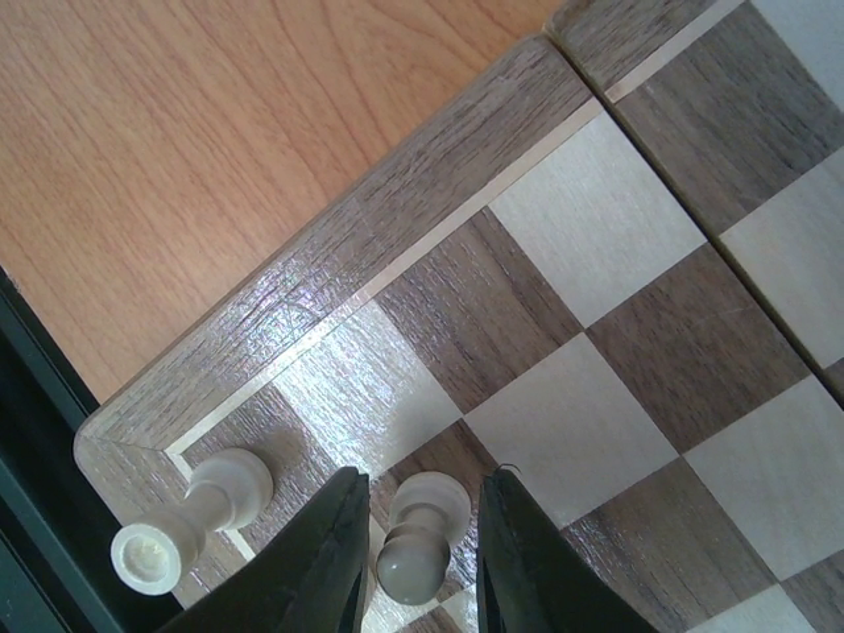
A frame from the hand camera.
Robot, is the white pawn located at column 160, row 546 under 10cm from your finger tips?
Yes
